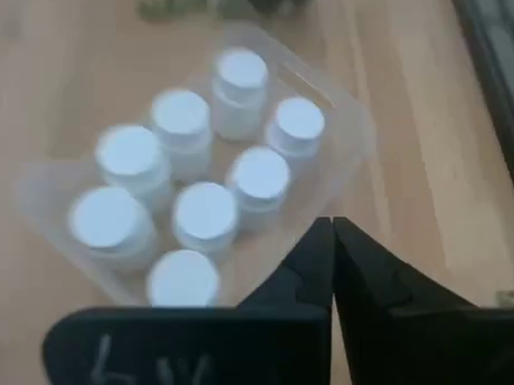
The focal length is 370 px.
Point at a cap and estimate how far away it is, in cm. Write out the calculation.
Location: (184, 279)
Edges: (148, 278), (219, 278)
Size in the image = 219 - 148 = 71 px
True size: about 3.7 cm
Distance = focal length * true size / size in the image = 370 * 3.7 / 71 = 19.3 cm
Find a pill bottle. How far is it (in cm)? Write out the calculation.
Location: (258, 174)
Edges: (234, 194), (290, 178)
Size in the image = sqrt((290 - 234)^2 + (194 - 178)^2) = 58 px
True size: about 3.7 cm
Distance = focal length * true size / size in the image = 370 * 3.7 / 58 = 23.6 cm
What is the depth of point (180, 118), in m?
0.23
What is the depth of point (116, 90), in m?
0.31
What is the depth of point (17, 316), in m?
0.23
